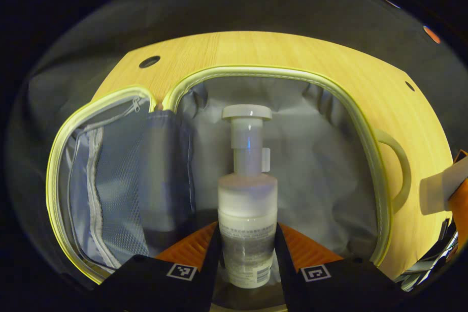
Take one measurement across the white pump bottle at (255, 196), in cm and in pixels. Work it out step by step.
Actual span: about 4.0 cm
Endpoints: (218, 196), (277, 196)
Span in pixels = 277 - 218 = 59 px
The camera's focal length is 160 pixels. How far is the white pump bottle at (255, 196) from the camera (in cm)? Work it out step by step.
Depth = focal length * actual span / span in pixels = 160 * 4.0 / 59 = 10.8 cm
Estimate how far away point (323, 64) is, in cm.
27.8
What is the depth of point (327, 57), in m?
0.293
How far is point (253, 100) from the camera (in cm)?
20.3
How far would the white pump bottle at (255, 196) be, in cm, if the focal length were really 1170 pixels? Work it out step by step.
Depth = focal length * actual span / span in pixels = 1170 * 4.0 / 59 = 79.3 cm
